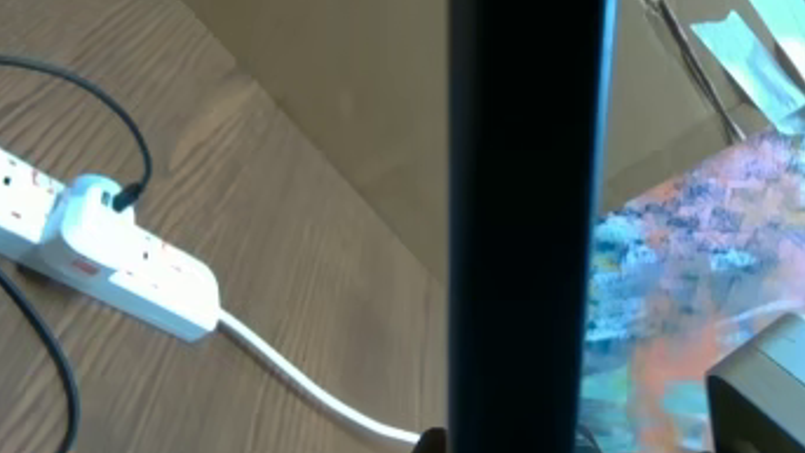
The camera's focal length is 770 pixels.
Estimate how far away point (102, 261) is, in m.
0.49
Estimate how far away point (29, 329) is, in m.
0.47
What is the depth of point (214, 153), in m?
0.76
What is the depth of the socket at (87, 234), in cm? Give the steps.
Physical size ≈ 7.2 cm
Edge pixels: (65, 282), (112, 182)
Apparent size = √((112 − 65)² + (282 − 182)²) = 110 px
Distance from the camera = focal length × physical size / apparent size = 770 × 7.2 / 110 = 50.4 cm
